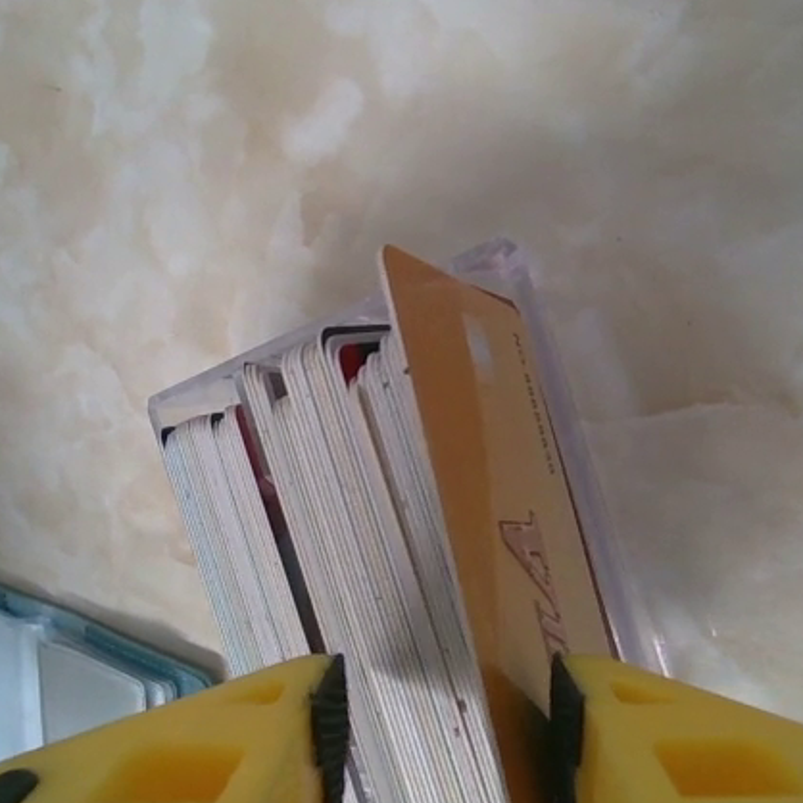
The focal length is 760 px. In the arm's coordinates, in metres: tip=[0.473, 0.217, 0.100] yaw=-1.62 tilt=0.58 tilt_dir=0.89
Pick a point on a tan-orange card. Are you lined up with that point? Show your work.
Tan-orange card: pixel (492, 494)
Spot straight below the gripper: (475, 666)
Error right in the picture ≈ 0.001 m
Error up in the picture ≈ 0.022 m
Picture right, in the arm's axes = (cos(yaw), sin(yaw)) = (cos(-1.62), sin(-1.62)) = (-0.049, -0.999)
Picture up, in the arm's axes = (-sin(yaw), cos(yaw)) = (0.999, -0.049)
Move = error right × picture right + error up × picture up = 0.001 × (-0.049, -0.999) + 0.022 × (0.999, -0.049) = (0.022, -0.002) m
Target = tip + move = (0.473, 0.217) + (0.022, -0.002) = (0.495, 0.215) m
Distance to move = √(0.022² + (-0.002)²) = 0.022 m
Lined up (within 0.02 m)? 0.022 ≥ 0.02, so no
